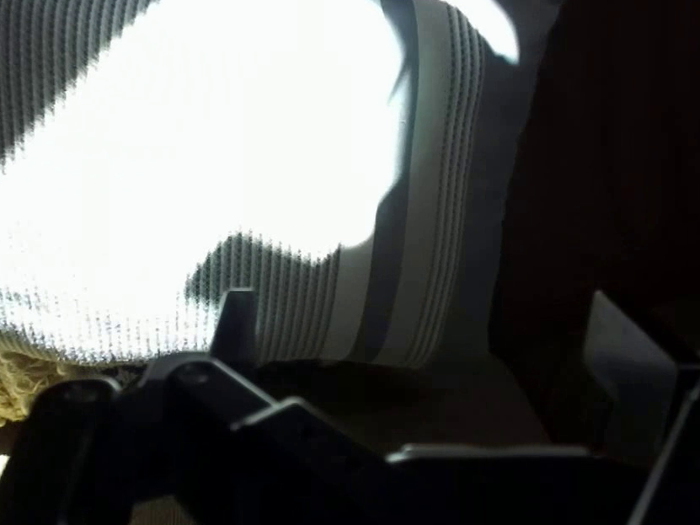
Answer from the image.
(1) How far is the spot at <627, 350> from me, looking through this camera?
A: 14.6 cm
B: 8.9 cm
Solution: A
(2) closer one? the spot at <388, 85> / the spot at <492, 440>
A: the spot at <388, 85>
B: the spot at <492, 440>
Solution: A
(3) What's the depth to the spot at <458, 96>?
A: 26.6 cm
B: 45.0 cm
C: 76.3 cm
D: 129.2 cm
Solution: B
